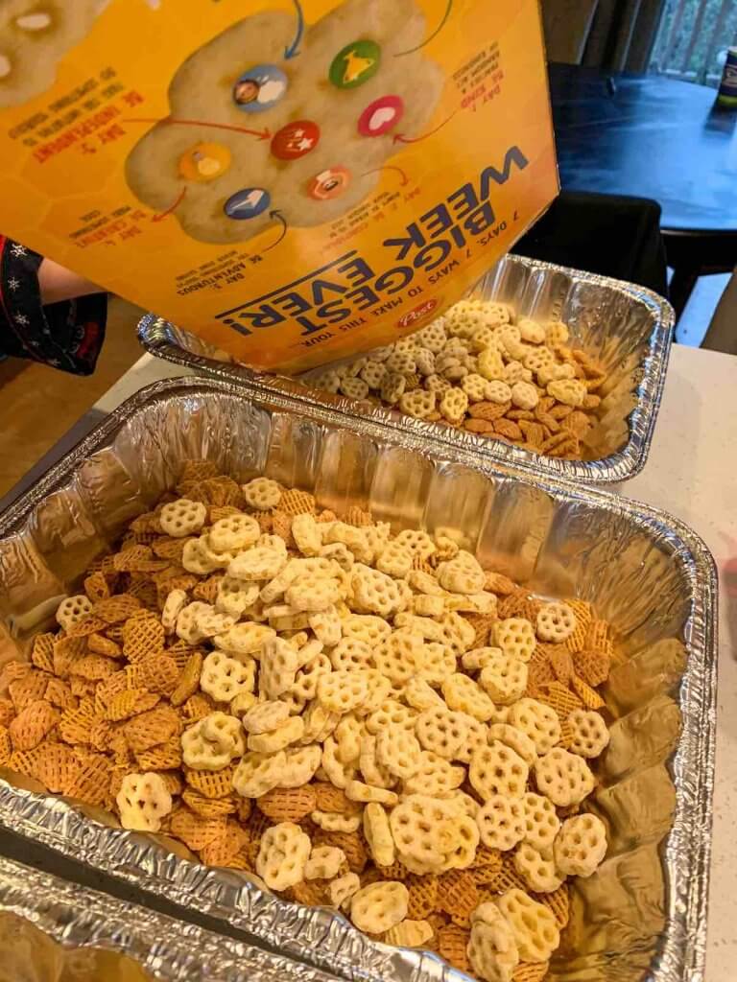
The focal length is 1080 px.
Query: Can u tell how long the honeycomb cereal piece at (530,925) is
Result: 0.029 meters
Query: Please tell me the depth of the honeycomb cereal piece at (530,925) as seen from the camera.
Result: 0.402 meters
